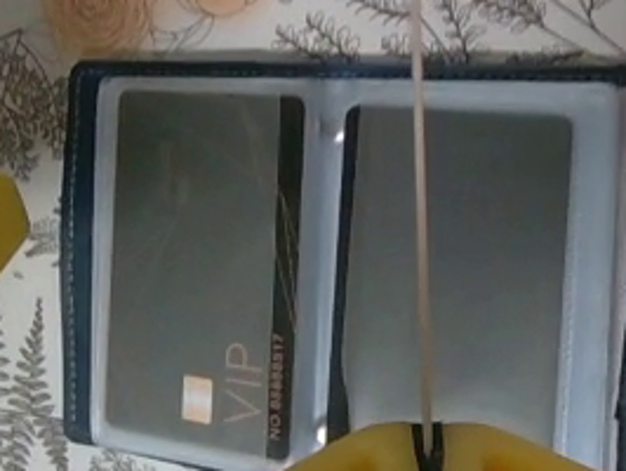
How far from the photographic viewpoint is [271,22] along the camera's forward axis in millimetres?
231

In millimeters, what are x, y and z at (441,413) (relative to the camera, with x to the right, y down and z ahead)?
(29, 39, 207)

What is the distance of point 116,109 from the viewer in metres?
0.24

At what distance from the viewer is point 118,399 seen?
0.25 m

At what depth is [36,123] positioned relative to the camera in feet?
0.89

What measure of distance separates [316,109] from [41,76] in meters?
0.10

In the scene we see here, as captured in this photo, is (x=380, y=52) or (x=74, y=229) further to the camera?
(x=74, y=229)

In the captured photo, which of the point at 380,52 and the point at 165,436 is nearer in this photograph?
the point at 380,52

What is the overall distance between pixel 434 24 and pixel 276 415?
0.10 meters

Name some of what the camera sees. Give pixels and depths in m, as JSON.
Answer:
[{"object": "thin tan card", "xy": [417, 170], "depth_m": 0.199}, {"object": "card holder", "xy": [368, 88], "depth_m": 0.214}, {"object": "dark grey card", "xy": [205, 267], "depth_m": 0.231}]

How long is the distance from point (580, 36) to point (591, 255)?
48mm

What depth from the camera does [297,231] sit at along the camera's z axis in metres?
0.22

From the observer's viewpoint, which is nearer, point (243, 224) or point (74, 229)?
point (243, 224)

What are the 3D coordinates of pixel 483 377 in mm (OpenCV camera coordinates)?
(37, 30, 201)

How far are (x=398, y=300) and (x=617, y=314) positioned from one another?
4.8 centimetres

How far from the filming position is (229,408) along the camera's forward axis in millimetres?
231

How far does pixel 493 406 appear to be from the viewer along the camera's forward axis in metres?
0.20

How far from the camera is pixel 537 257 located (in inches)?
7.57
